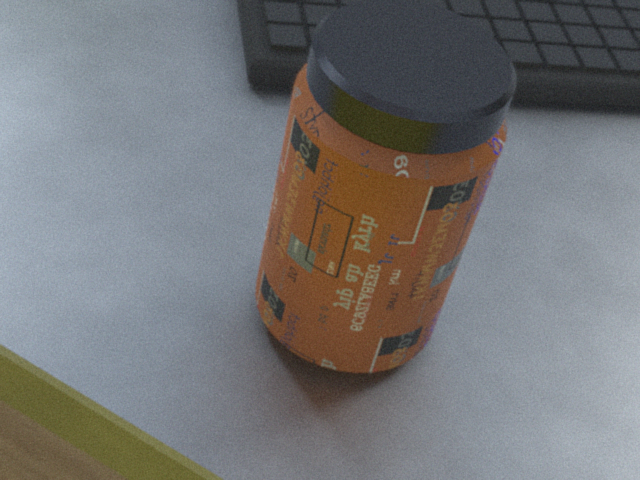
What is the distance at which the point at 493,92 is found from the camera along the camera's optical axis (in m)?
0.297

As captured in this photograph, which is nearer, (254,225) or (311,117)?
(311,117)

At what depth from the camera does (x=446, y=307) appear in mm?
393

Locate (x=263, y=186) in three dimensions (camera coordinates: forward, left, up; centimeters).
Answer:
(42.4, 2.3, 2.2)

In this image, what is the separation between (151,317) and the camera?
365mm

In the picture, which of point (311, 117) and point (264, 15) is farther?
point (264, 15)

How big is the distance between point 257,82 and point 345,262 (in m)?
0.172

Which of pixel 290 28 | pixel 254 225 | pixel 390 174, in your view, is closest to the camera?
pixel 390 174

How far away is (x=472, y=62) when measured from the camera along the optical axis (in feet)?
1.004

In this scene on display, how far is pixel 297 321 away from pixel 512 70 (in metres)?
0.107

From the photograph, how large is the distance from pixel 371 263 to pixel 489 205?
135 millimetres

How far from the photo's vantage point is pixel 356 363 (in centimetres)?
35.2

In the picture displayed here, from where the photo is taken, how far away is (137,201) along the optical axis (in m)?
0.405

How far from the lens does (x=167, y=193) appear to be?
0.411 meters

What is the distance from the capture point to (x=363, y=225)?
0.309 meters

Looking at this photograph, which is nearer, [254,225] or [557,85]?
[254,225]

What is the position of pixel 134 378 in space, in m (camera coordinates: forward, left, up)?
(0.345, 0.061, -0.046)

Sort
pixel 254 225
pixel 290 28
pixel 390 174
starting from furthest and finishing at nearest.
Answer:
pixel 290 28 > pixel 254 225 > pixel 390 174

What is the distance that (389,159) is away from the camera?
29.5 cm

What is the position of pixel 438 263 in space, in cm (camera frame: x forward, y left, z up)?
(32.7, -3.7, -0.7)

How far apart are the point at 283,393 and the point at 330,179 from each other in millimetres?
85
